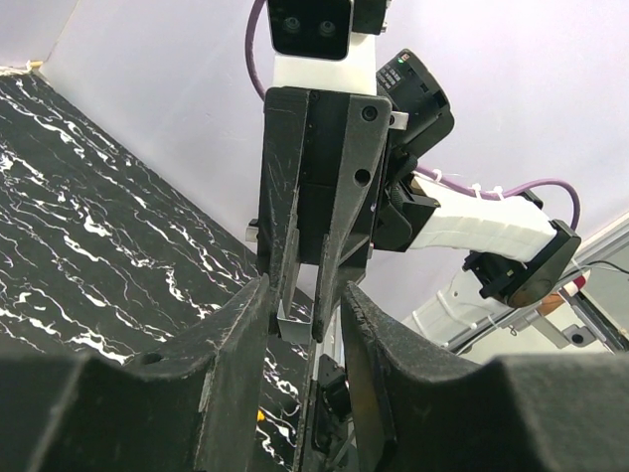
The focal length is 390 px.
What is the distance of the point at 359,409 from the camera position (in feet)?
0.29

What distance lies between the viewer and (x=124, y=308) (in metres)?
0.50

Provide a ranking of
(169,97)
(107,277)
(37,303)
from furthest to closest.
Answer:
1. (169,97)
2. (107,277)
3. (37,303)

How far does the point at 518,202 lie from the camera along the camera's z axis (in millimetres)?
433

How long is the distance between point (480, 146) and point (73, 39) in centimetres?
79.9

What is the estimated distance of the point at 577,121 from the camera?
0.69 metres

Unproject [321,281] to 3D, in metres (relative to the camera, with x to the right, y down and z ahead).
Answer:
(0.003, 0.020, 0.168)

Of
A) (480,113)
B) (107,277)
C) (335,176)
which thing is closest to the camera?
(335,176)

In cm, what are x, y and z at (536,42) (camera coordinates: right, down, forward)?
(36.7, -32.1, 64.7)

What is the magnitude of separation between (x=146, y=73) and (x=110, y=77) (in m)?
0.08

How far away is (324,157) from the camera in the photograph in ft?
0.69

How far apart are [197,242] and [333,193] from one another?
1.794 feet

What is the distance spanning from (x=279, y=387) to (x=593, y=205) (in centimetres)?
67.3

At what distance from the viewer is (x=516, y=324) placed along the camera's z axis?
799 millimetres

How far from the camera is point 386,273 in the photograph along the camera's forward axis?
89.1 cm

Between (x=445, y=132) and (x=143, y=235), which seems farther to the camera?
(x=143, y=235)

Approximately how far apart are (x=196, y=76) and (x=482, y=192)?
578 mm

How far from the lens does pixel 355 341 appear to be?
96 mm

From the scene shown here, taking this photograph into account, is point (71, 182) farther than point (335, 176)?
Yes

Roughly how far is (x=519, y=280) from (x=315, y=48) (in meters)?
0.38

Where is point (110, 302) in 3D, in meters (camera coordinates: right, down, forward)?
(-0.262, 0.086, 0.494)

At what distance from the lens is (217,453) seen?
0.233ft
